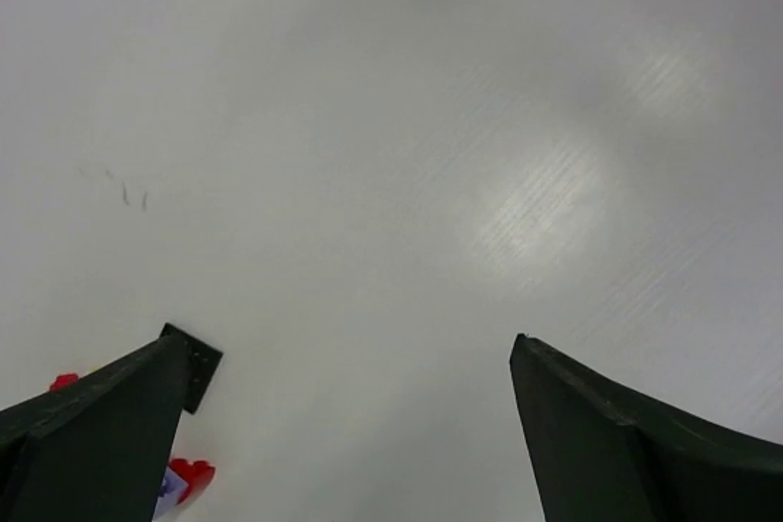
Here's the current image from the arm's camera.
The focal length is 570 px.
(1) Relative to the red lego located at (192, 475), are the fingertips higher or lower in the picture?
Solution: Higher.
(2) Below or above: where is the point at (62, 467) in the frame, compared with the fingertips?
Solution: Below.
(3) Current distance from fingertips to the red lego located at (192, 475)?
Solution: 27.2 cm.
